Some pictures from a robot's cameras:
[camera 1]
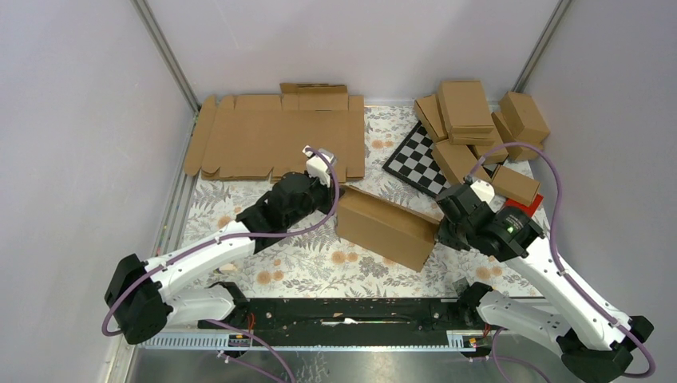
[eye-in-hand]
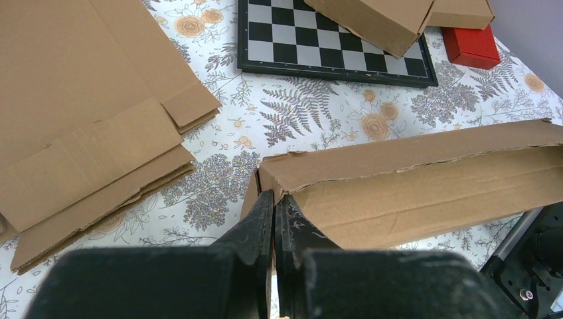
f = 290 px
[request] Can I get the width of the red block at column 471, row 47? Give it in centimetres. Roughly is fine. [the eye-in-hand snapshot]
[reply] 9
